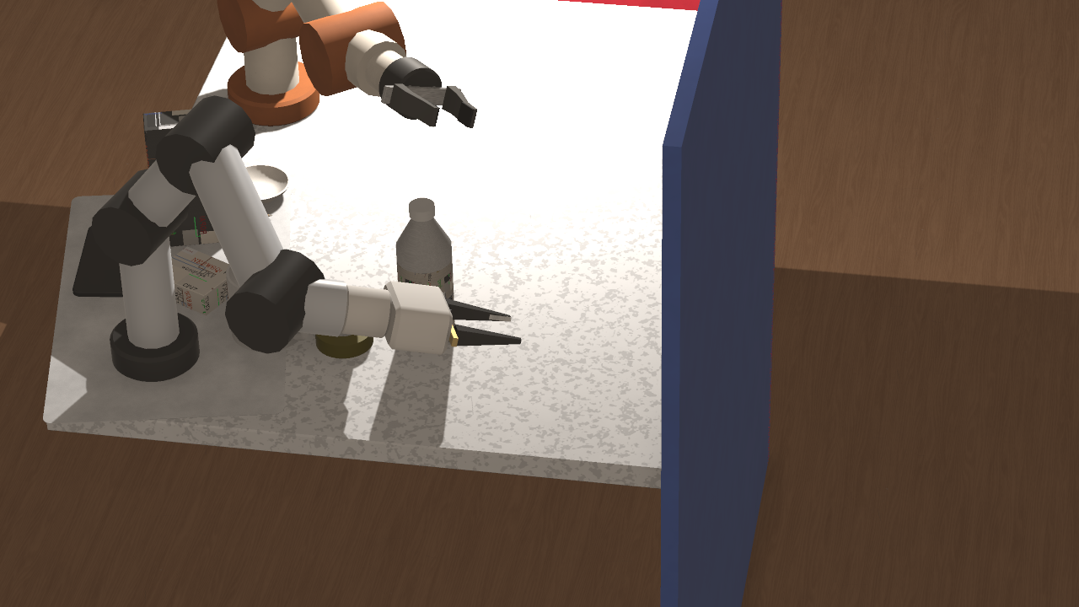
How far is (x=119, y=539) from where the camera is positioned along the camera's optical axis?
470.7 cm

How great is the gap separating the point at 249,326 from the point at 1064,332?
6.643ft

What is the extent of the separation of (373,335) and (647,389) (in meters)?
0.402

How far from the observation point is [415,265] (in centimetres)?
369.5

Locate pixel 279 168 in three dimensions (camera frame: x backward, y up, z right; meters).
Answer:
(-4.042, 0.171, -0.328)

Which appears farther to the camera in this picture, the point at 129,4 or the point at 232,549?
the point at 129,4

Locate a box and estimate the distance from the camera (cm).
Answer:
(199, 281), 383.0 cm

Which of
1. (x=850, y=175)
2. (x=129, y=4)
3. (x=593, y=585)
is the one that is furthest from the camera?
(x=129, y=4)

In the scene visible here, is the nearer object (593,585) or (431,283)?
(431,283)

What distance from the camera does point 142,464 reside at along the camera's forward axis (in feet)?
15.898

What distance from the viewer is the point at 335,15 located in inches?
150.39

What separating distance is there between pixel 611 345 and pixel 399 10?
0.818 m

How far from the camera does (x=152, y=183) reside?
3.565 metres

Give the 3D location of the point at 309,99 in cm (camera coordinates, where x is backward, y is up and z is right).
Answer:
(-416.0, 26.5, -29.8)

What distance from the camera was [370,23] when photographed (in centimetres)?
380.9

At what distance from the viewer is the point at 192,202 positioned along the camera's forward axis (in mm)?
3907

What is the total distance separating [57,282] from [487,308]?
1582mm

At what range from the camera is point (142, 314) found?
12.092ft
